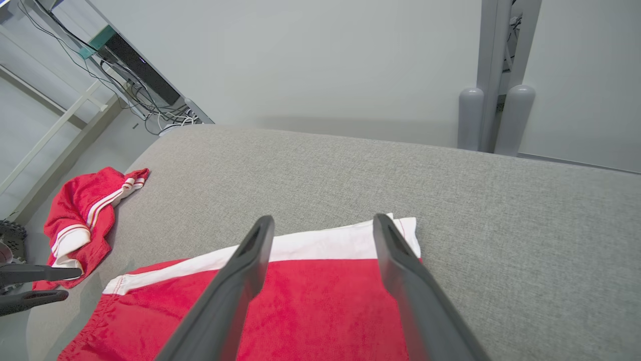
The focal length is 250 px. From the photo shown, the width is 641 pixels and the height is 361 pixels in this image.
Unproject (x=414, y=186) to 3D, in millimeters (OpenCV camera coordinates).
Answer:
(98, 6, 248)

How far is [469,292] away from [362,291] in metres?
0.081

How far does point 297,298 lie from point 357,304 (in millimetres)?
50

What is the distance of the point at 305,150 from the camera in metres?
0.344

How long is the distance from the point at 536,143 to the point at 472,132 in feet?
0.364

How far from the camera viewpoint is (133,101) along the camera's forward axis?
1.368 meters

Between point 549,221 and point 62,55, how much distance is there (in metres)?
2.381

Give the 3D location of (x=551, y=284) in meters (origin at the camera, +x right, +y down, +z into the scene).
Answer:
(0.168, 0.075, 0.169)

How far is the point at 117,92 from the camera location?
1.343 meters

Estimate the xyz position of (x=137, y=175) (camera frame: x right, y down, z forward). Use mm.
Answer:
(-331, -9, 447)

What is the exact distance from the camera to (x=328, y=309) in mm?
185

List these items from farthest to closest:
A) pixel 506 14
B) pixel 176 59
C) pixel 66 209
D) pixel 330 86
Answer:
pixel 176 59
pixel 330 86
pixel 66 209
pixel 506 14

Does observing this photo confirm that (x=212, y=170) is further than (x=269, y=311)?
Yes

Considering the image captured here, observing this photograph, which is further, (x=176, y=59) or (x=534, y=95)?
(x=176, y=59)

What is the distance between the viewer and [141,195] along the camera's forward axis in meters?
0.425

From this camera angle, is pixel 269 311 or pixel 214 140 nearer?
pixel 269 311

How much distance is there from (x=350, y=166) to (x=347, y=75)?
315 mm

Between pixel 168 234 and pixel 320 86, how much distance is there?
45.3 centimetres

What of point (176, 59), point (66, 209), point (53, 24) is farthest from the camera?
point (53, 24)

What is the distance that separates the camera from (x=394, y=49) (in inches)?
16.96

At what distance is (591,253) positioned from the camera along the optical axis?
0.167 metres

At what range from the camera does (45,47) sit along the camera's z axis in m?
1.413

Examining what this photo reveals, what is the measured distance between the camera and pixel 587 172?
193 mm
